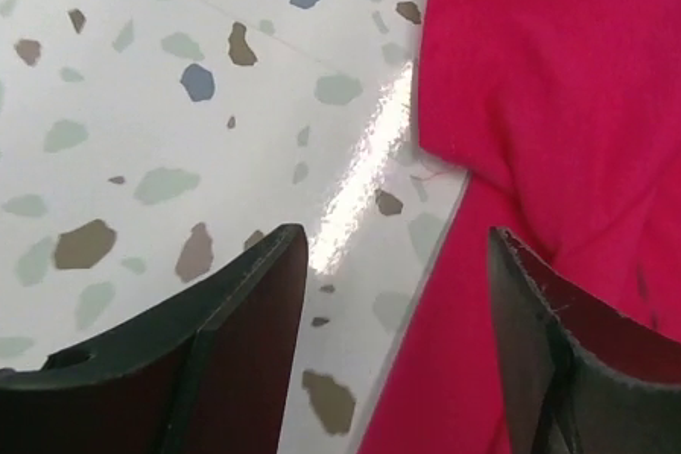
I need the approach-axis distance from the fingertips to the cloth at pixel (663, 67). In cm, please. Reply in plain English.
About 10.5 centimetres along the axis.

Could you tell me how far to the left or right the cloth is from the fingers, in cm? Reply in plain English.
From here, 10.7 centimetres to the right.

